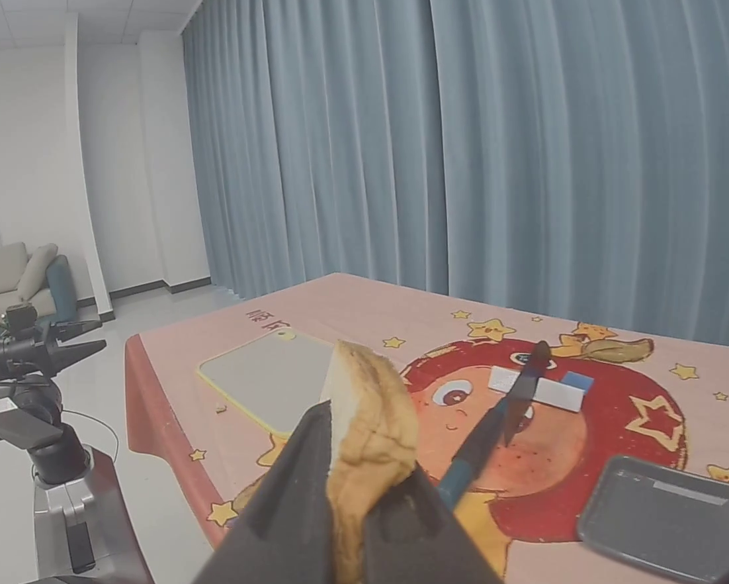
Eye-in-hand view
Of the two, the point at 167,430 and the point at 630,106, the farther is the point at 630,106.
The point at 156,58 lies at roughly 276 centimeters from the camera.
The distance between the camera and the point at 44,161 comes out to 239 centimeters.
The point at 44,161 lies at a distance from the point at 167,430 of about 377 centimeters.
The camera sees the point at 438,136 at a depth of 112 centimeters.
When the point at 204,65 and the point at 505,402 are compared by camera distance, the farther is the point at 204,65.
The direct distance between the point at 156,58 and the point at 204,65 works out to 90 centimeters.
